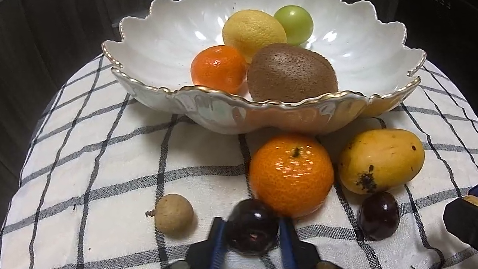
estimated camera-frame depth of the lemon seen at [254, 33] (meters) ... 0.18
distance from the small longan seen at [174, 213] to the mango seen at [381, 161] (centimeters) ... 12
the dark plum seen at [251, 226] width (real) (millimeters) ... 26
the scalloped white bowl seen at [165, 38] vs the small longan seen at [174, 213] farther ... scalloped white bowl
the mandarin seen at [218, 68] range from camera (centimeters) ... 16
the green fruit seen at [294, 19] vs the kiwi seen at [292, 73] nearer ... kiwi
